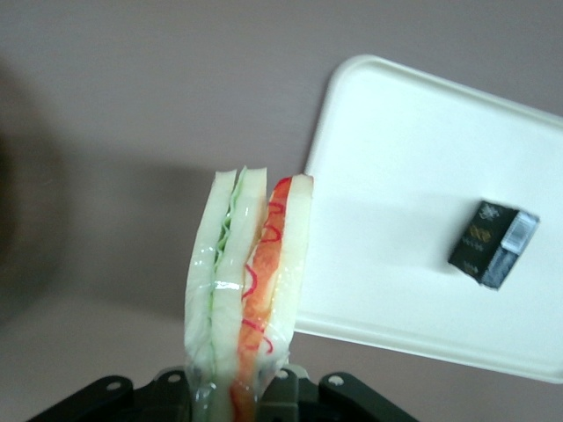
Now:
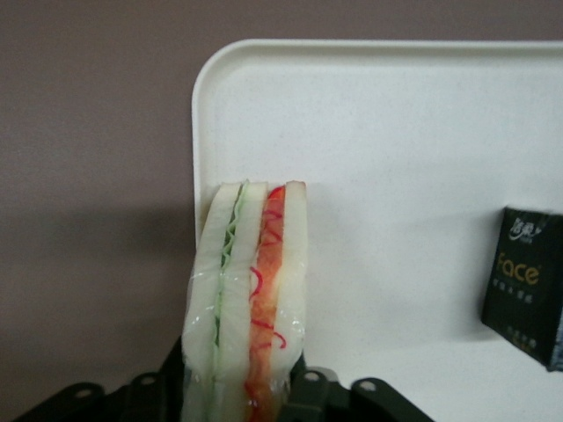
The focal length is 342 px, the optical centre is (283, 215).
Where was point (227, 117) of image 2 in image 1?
[349, 99]
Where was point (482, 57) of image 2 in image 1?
[506, 111]
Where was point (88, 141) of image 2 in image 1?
[258, 87]
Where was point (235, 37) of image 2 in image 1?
[370, 50]
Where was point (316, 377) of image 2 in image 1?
on the gripper
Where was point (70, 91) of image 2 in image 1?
[257, 51]
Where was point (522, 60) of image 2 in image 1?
[527, 120]
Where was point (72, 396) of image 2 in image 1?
on the gripper
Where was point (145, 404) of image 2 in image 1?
on the gripper
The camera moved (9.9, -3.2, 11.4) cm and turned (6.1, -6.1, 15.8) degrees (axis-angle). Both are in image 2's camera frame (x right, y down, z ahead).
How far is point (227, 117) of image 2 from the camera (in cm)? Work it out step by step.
Match in image 1: (349, 99)
Lens distortion: small
With the camera's turn undone = (349, 99) rotated by (-6.1, 6.1, -15.8) degrees = (355, 118)
Parallax in x = 355 - 227 = 128 px
Pixels from centre = 355 - 283 = 72 px
Depth = (focal length * move right - pixels from centre * move ahead) / parallax = (342 * 9.9 - 72 * 11.4) / 128 = (3385.8 - 820.8) / 128 = 2565 / 128 = 20.0 cm
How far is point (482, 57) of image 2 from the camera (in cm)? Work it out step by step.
Match in image 1: (506, 111)
Lens distortion: small
With the camera's turn undone = (506, 111) rotated by (-6.1, 6.1, -15.8) degrees = (517, 80)
Parallax in x = 517 - 482 = 35 px
Pixels from centre = 517 - 283 = 234 px
Depth = (focal length * move right - pixels from centre * move ahead) / parallax = (342 * 9.9 - 234 * 11.4) / 35 = (3385.8 - 2667.6) / 35 = 718.2 / 35 = 20.5 cm
